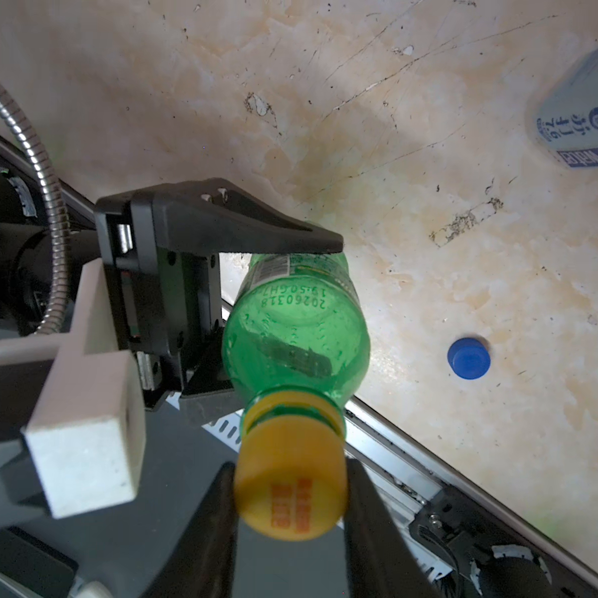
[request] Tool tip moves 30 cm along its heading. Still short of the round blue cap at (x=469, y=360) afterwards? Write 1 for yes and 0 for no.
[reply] 0
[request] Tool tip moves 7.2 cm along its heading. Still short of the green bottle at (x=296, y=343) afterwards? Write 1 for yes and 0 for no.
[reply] 0
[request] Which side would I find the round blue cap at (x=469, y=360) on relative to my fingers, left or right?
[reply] right
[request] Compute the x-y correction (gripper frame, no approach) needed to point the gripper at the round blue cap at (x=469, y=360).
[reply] 15.2 cm to the right and 8.9 cm down
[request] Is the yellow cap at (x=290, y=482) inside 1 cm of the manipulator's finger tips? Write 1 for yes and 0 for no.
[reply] 0
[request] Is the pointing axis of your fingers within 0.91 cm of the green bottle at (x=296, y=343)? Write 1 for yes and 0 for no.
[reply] 0
